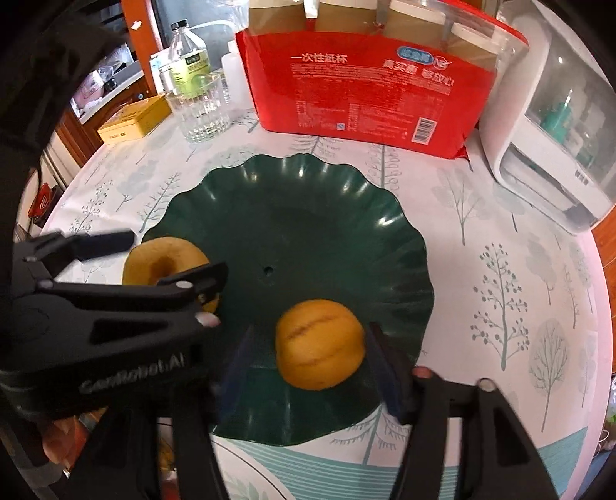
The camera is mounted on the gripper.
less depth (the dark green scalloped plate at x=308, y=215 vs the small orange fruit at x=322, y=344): small orange fruit
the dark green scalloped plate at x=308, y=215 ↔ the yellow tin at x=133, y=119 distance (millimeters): 402
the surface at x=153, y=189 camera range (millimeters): 244
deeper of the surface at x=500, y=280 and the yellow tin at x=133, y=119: yellow tin at x=133, y=119
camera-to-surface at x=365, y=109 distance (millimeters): 216
